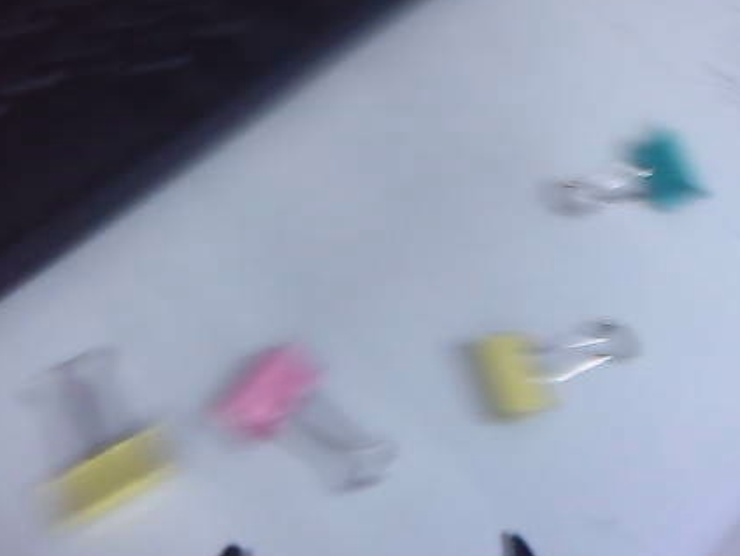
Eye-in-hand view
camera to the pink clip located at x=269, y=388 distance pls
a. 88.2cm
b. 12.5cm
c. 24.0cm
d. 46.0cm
c
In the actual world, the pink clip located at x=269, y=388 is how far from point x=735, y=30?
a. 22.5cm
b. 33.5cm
a
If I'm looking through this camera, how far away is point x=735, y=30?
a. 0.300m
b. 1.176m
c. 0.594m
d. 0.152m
a
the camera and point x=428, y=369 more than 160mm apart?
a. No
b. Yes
b
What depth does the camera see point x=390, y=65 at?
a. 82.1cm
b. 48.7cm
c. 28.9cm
c
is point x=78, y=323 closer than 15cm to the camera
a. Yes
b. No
b
